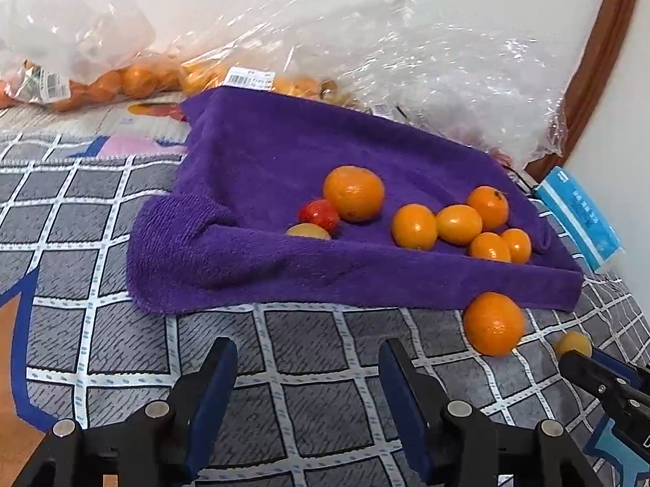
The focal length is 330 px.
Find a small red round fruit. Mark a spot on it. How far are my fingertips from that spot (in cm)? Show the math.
Where the fingertips would meet: pixel (307, 347), depth ≈ 13.1 cm
Small red round fruit: pixel (318, 211), depth ≈ 18.6 cm
Forward = object depth − fingertip depth = 18.6 − 13.1 = 5.5 cm
Right of the fingertips ≈ 0.6 cm
Down from the fingertips ≈ -6.3 cm
Straight-line distance = √(forward² + right² + down²) = √(5.5² + 0.6² + (-6.3)²) = 8.4 cm
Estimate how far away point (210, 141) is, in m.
0.189
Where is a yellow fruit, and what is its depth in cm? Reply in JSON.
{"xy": [413, 226], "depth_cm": 20.3}
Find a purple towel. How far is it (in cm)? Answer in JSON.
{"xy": [210, 243], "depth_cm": 12.9}
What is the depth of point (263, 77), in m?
0.311
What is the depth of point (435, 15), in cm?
36.6
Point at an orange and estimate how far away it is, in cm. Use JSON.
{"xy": [494, 320], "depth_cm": 16.2}
